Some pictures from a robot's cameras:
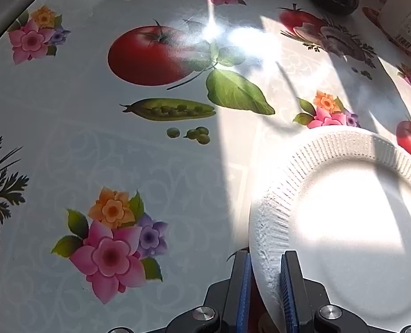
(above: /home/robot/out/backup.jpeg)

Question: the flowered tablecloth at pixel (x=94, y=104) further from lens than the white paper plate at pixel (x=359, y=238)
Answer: Yes.

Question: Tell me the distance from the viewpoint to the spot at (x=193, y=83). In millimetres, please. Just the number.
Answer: 182

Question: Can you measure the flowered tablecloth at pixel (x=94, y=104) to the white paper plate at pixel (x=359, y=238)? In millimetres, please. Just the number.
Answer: 185

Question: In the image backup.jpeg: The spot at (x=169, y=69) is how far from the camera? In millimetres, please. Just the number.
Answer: 185

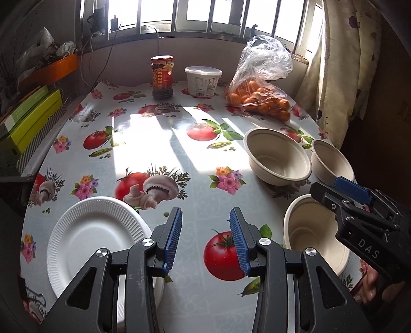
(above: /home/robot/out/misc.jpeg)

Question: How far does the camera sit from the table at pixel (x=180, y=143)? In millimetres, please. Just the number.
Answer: 304

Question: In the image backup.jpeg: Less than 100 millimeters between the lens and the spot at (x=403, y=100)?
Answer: No.

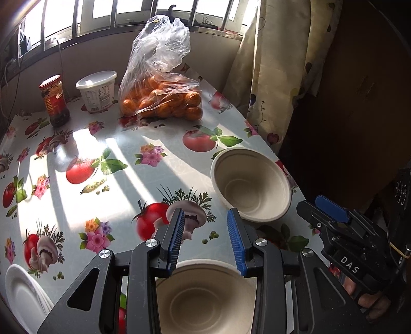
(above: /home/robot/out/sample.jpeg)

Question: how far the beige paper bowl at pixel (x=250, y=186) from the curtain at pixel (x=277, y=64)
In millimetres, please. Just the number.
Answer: 379

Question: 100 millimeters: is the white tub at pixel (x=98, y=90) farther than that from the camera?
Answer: Yes.

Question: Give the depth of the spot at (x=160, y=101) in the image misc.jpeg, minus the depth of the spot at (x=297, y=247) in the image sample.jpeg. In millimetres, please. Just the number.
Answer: 213

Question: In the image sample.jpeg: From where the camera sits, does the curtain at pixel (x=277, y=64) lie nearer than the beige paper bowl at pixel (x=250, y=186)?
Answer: No.

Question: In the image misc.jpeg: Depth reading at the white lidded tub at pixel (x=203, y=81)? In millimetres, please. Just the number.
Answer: 416

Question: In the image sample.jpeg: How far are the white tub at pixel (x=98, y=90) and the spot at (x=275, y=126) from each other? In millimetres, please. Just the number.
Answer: 529

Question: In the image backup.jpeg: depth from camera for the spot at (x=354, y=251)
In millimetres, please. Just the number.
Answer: 139

